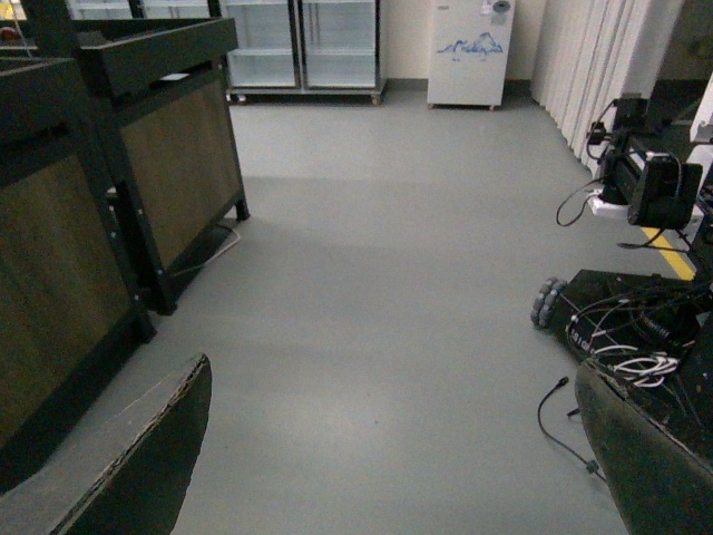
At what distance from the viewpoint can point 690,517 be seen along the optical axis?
2.76 inches

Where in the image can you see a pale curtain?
(585,66)

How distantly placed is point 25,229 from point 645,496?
107.9 cm

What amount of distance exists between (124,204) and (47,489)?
123.1 cm

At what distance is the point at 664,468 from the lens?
74mm

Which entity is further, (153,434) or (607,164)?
(607,164)

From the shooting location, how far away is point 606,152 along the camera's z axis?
3.274 feet

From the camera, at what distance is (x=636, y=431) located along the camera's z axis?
0.262 ft

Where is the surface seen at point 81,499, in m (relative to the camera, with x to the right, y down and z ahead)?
(-0.038, 0.031, 0.060)

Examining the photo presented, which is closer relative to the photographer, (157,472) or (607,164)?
(157,472)

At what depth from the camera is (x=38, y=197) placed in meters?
0.902

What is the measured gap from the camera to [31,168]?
88.6cm

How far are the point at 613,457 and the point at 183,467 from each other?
8.4 centimetres

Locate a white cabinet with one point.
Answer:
[466, 50]

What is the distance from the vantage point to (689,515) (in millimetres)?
70

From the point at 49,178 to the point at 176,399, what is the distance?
1.068 metres

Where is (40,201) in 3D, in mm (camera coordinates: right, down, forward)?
(-654, -148, 908)

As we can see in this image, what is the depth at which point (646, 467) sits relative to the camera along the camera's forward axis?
0.078 meters
